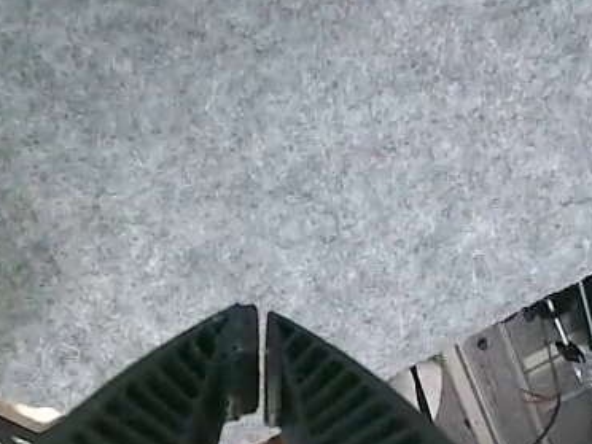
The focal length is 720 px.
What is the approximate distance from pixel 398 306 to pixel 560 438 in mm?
1061

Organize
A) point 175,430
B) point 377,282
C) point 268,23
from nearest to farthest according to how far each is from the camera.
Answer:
1. point 175,430
2. point 268,23
3. point 377,282

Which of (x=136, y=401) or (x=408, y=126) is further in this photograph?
(x=408, y=126)

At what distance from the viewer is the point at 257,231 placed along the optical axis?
0.231 m

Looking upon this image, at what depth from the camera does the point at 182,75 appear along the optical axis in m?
0.212

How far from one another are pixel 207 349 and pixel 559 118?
16.8cm

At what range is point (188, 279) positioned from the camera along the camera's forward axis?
0.754 feet

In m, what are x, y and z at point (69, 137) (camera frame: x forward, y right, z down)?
(0.210, -0.066, -0.025)

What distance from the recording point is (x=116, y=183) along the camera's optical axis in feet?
0.711

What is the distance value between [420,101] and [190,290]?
96 millimetres

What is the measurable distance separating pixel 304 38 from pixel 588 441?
3.819ft

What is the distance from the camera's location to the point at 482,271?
0.254 m

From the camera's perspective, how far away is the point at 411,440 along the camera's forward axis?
0.098m

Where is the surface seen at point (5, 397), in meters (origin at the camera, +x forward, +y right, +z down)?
(0.227, -0.090, 0.054)

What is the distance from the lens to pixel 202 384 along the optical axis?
0.112 meters

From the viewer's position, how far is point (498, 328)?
1088mm

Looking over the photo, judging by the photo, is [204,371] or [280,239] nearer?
[204,371]

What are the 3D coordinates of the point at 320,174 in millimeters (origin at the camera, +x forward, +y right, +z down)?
(230, 8, -15)

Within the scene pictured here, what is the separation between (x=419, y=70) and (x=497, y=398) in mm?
997

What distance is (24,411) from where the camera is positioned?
0.230 metres

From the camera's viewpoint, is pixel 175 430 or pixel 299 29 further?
pixel 299 29

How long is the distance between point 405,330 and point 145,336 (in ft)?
0.293

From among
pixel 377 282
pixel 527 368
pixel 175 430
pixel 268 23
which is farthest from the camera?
pixel 527 368
